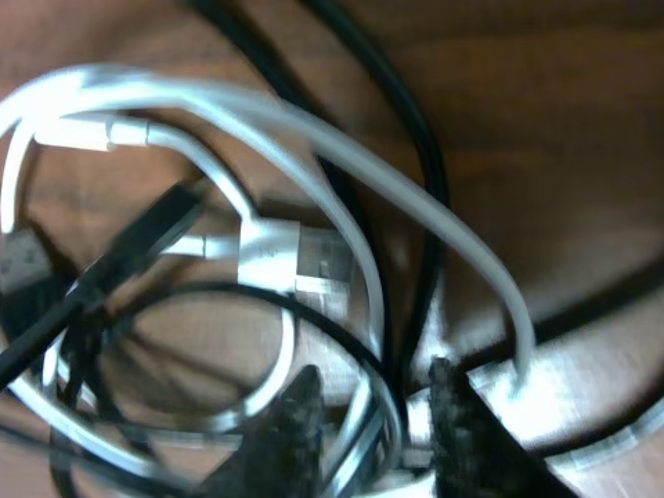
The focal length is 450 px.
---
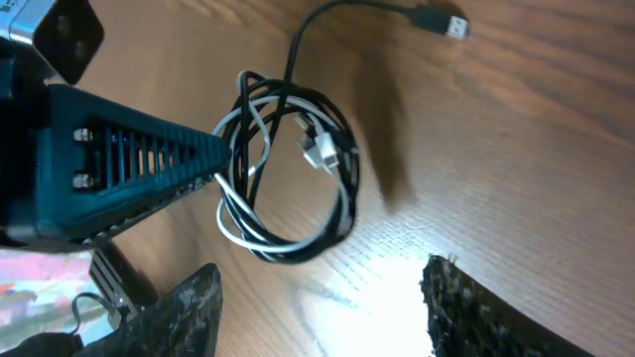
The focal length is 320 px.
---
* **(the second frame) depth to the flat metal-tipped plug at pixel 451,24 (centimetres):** 23
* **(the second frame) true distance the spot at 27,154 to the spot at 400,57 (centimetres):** 24
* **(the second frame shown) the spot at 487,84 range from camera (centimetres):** 22
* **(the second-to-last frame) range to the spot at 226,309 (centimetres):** 12
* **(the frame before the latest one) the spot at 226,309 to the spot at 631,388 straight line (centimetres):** 10
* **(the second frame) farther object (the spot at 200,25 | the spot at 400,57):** spot at 200,25
